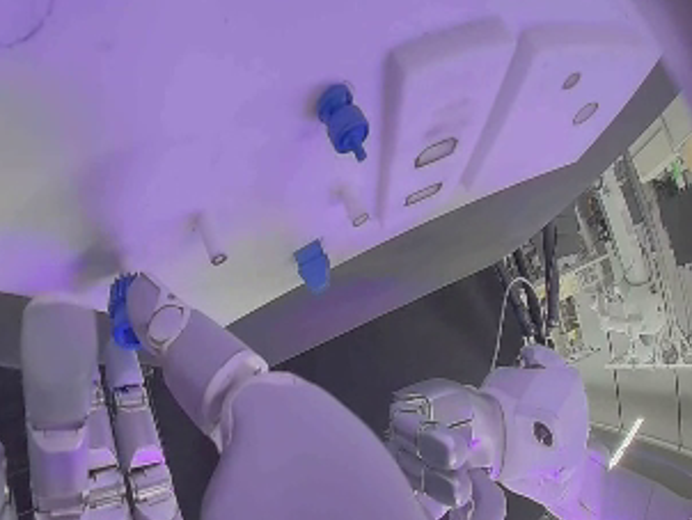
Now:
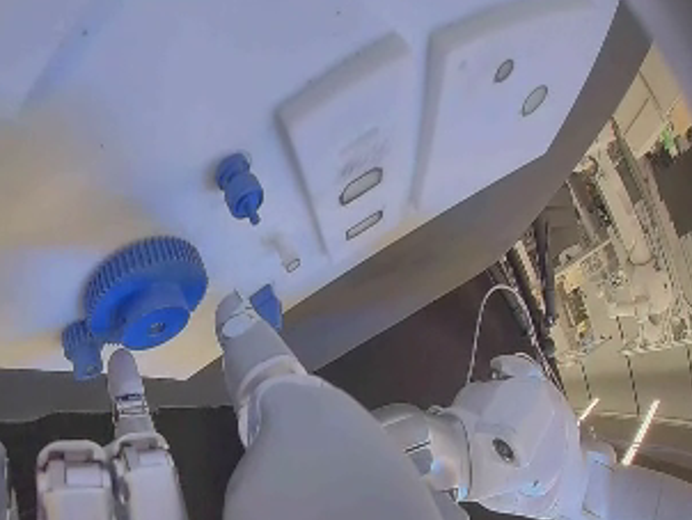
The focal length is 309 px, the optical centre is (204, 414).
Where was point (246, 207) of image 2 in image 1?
[351, 141]
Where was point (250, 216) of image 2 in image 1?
[356, 151]
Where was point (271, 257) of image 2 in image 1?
[336, 208]
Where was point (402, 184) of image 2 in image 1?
[464, 160]
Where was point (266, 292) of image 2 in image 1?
[315, 248]
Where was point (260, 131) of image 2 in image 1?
[369, 69]
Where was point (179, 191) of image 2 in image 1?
[279, 108]
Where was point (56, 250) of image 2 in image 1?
[130, 145]
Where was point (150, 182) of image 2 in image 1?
[256, 87]
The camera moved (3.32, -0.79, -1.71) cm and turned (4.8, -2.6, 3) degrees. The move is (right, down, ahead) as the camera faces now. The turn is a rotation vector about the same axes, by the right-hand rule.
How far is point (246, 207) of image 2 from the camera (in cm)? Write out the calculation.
In image 1: (351, 141)
Lens distortion: too large to triangulate
Depth ≈ 9.9 cm
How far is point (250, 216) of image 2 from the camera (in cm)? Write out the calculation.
In image 1: (356, 151)
Lens distortion: too large to triangulate
Depth ≈ 10.0 cm
